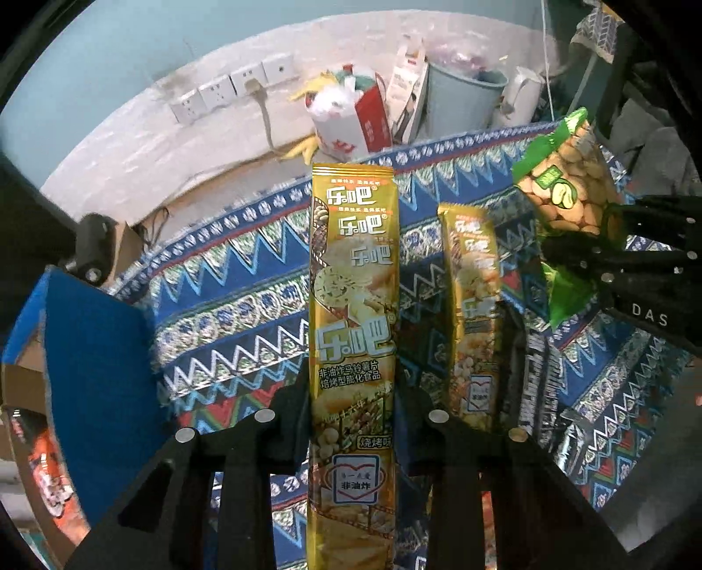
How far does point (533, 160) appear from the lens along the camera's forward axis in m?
0.113

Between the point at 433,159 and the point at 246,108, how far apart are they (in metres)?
0.620

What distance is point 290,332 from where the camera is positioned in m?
0.188

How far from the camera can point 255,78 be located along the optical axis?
48.8 centimetres

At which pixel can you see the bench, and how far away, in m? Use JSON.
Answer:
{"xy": [228, 307], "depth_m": 0.190}

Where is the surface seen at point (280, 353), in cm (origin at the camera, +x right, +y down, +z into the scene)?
(-4.9, 4.1, 18.2)

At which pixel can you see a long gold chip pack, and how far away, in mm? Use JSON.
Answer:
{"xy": [353, 307], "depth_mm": 102}

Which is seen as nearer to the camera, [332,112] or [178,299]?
[178,299]

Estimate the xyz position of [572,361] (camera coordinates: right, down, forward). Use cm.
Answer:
(19.8, 5.9, 17.2)

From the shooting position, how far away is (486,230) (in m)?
0.184

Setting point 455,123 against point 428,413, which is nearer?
point 428,413

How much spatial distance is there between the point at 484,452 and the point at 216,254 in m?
0.219

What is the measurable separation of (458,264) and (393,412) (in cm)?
12.0

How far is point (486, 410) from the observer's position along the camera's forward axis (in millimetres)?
140

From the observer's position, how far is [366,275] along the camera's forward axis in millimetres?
106

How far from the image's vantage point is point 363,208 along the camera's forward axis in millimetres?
114

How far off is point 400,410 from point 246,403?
0.124m

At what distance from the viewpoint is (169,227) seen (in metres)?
0.706

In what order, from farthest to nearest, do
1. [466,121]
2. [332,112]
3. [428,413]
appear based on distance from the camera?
[466,121] > [332,112] > [428,413]
